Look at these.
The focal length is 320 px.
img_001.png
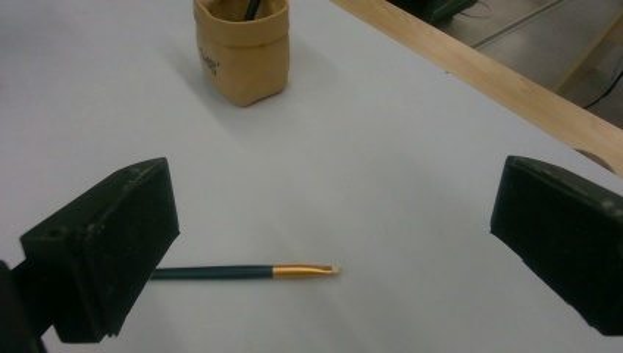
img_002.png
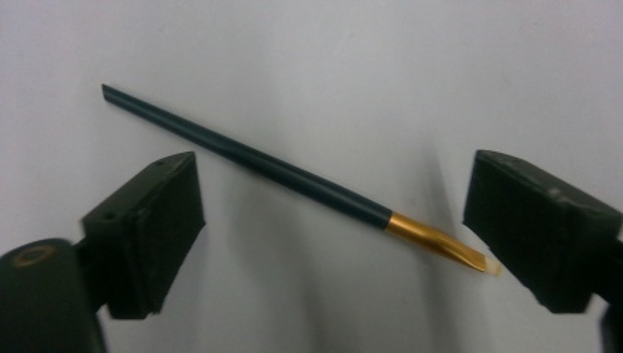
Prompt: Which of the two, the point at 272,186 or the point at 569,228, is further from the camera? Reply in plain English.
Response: Comparing the point at 569,228 and the point at 272,186, the more distant object is the point at 272,186.

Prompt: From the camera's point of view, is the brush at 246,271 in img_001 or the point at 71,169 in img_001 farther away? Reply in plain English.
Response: Given the point at 71,169 in img_001 and the brush at 246,271 in img_001, the farther one from the lens is the point at 71,169 in img_001.

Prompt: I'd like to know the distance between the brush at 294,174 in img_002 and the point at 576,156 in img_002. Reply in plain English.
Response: The distance separating the brush at 294,174 in img_002 and the point at 576,156 in img_002 is roughly 10.4 centimeters.

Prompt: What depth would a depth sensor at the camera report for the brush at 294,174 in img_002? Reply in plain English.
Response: Measured from the camera, the brush at 294,174 in img_002 is 10.8 centimeters away.

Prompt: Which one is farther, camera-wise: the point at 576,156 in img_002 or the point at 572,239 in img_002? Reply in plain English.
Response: Comparing the point at 572,239 in img_002 and the point at 576,156 in img_002, the more distant object is the point at 576,156 in img_002.

